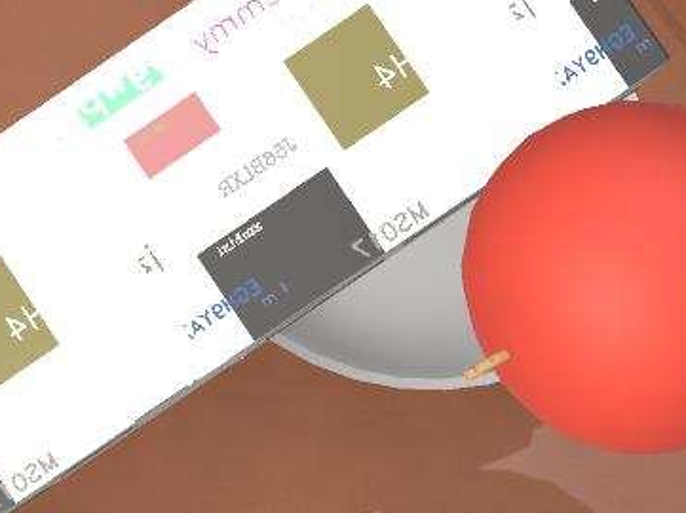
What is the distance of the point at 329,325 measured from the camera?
0.63m

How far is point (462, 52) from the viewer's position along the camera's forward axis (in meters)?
0.53

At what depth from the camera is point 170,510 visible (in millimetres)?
605

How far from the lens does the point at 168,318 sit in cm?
52.6

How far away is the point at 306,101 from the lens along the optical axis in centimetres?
52.7

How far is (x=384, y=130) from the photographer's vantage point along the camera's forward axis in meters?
0.53

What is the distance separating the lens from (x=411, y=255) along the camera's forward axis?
644 millimetres
